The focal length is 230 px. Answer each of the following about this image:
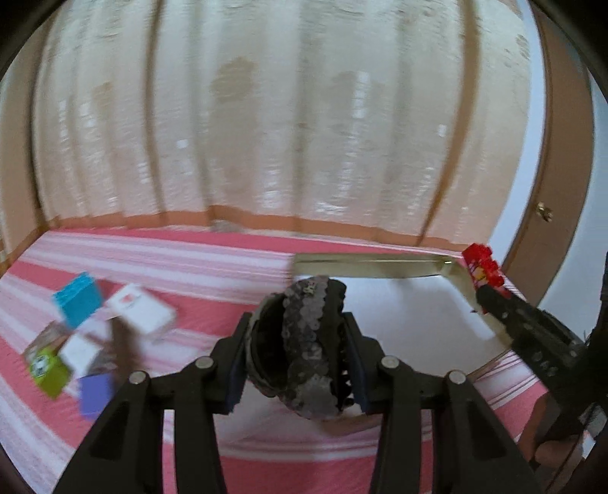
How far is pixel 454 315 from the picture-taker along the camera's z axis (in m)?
0.278

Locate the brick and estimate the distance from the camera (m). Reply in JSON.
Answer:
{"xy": [483, 268], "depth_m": 0.155}

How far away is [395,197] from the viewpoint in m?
0.405

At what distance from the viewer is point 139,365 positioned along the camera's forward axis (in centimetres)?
16.8

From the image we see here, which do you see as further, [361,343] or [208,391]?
[361,343]

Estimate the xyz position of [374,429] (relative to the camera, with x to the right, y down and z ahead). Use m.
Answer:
(0.066, 0.146, 0.153)

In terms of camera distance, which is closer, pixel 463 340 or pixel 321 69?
pixel 463 340

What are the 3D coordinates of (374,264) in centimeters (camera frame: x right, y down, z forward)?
(11.0, 0.6, 31.7)

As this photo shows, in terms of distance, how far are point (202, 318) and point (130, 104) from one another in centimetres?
34.5

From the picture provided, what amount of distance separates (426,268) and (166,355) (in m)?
0.385

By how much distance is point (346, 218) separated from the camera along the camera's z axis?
41.5 centimetres

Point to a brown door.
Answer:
(559, 190)

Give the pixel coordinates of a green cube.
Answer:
(48, 371)

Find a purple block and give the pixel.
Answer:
(95, 393)

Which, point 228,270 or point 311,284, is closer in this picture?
point 311,284

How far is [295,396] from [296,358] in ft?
0.057

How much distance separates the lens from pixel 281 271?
1.082 feet

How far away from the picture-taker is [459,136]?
12.25 inches

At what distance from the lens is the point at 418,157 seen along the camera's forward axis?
1.148 feet

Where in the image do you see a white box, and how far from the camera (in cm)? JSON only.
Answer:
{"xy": [139, 310], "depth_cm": 19.3}

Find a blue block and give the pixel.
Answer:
(78, 300)

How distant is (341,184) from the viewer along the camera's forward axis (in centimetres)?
37.6

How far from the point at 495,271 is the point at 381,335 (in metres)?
0.145
